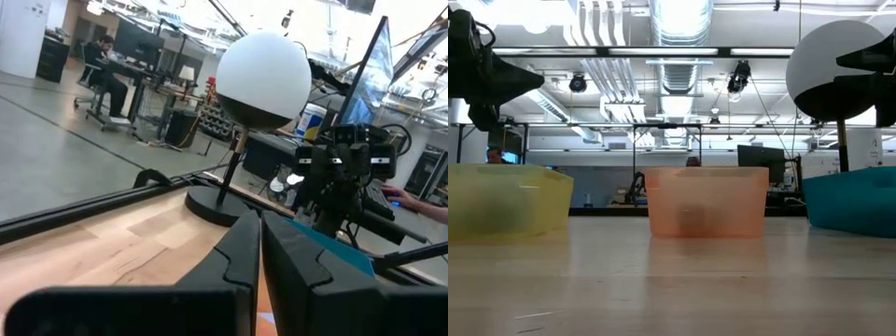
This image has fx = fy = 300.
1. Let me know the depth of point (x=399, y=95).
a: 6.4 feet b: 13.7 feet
b
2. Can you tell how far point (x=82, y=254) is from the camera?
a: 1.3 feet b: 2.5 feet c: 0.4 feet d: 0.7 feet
a
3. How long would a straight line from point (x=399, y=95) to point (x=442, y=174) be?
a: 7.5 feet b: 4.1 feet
b
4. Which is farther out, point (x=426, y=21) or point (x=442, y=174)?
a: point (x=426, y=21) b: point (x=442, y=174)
b
